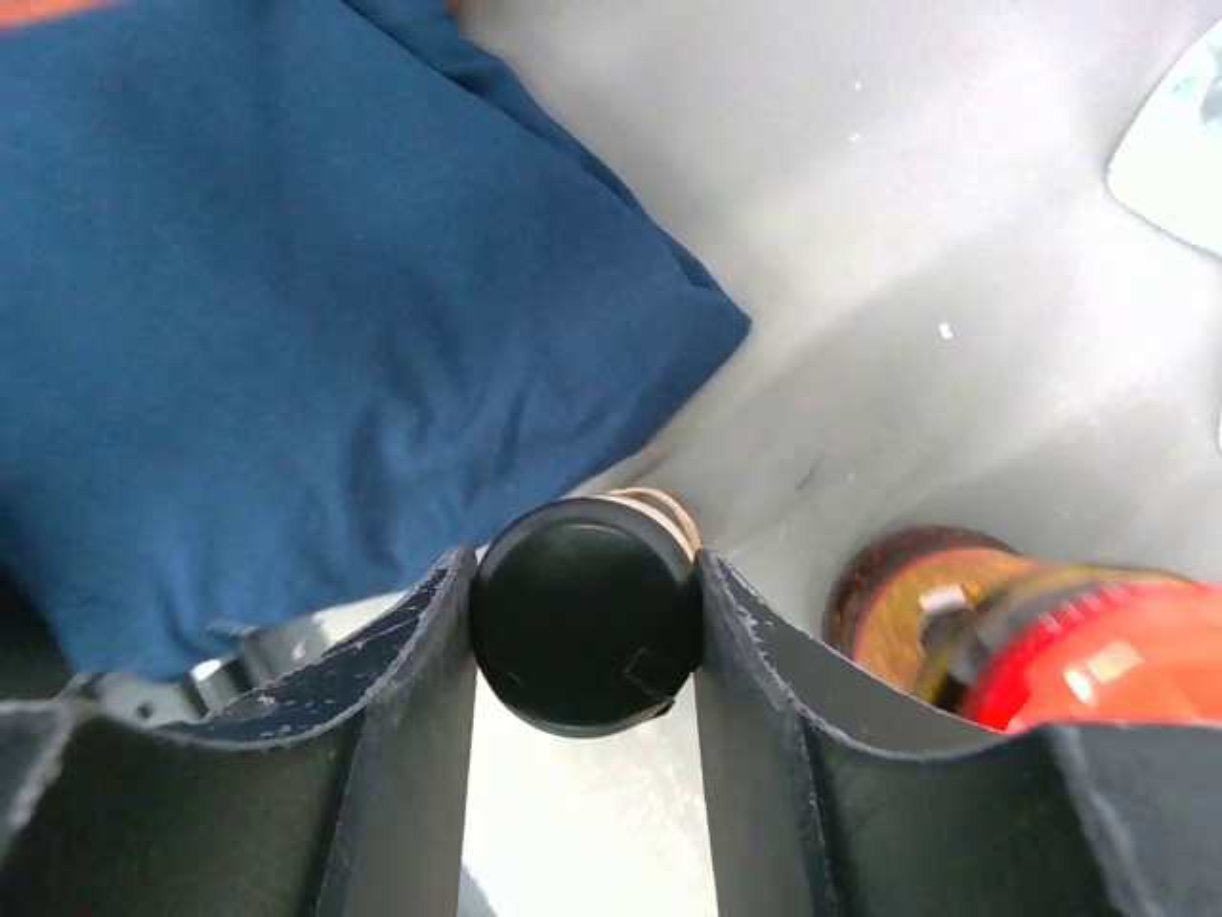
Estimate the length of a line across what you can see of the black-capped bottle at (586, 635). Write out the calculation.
Real size ≈ 4.1 cm
Opposite edges: (582, 497), (589, 735)
Size in pixels = √((589 - 582)² + (735 - 497)²) = 238 px
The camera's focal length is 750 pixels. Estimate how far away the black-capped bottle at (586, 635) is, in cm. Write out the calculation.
Distance = focal length × real size / size in pixels = 750 × 4.1 / 238 = 12.9 cm
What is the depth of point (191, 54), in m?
0.198
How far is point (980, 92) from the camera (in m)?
0.231
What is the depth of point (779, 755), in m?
0.074
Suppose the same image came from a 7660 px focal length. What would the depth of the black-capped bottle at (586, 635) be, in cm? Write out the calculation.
Distance = focal length × real size / size in pixels = 7660 × 4.1 / 238 = 132.0 cm
